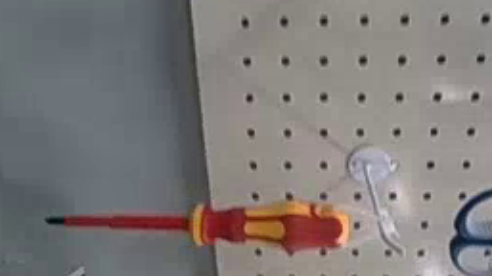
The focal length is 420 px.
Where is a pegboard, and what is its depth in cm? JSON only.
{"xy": [487, 54], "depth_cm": 30.4}
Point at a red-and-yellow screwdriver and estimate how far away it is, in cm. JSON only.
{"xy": [301, 227], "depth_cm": 25.4}
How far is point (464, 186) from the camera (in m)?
0.342
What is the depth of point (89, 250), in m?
0.416
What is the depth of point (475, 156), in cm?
33.2
